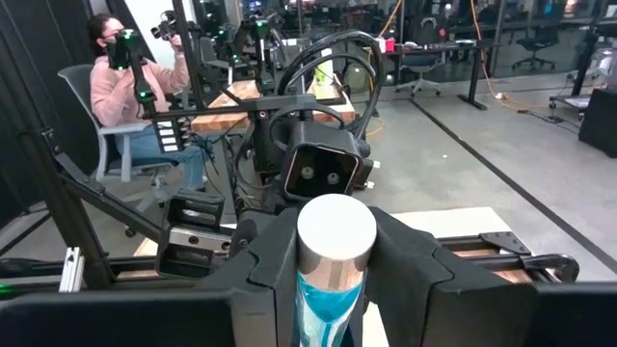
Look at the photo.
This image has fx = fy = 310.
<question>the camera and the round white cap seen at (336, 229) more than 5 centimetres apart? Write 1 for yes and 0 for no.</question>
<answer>1</answer>
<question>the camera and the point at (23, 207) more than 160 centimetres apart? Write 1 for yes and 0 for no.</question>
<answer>1</answer>
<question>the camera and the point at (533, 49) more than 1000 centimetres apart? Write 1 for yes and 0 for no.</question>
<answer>0</answer>
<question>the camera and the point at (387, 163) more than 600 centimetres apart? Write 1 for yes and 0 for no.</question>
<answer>0</answer>
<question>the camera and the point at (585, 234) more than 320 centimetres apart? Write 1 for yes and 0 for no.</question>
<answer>0</answer>
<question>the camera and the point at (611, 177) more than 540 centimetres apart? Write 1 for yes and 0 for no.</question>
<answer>0</answer>
